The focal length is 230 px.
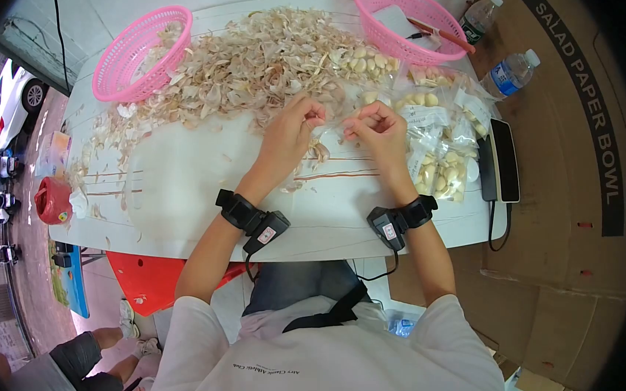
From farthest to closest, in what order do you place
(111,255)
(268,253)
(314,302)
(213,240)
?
(111,255) → (314,302) → (268,253) → (213,240)

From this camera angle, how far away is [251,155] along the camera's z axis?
34.3 cm

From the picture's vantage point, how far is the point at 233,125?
0.35 meters

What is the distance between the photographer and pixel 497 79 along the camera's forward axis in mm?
288

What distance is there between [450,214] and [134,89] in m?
0.62

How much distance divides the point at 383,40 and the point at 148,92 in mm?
454

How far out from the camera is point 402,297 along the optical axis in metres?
0.99

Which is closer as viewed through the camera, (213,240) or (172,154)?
(213,240)

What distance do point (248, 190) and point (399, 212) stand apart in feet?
0.69

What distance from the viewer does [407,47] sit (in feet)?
1.04

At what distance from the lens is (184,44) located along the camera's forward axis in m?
0.30

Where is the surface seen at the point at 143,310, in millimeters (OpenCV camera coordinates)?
(-530, 363, 498)

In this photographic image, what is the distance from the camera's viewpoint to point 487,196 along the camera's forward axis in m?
0.35

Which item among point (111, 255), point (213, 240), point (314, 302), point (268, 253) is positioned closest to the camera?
point (213, 240)

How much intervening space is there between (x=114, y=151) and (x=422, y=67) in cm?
65.1

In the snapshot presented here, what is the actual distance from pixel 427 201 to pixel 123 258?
80.9cm

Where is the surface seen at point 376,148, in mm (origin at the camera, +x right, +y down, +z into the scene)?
(80, -60, 276)

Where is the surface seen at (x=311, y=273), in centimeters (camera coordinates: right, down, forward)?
(-0.3, 16.6, 46.1)

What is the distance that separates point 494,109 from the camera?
330 millimetres

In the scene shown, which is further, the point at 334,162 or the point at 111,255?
the point at 111,255

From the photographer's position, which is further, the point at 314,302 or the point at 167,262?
the point at 167,262

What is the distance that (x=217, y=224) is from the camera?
0.28m

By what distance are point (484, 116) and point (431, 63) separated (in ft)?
0.48
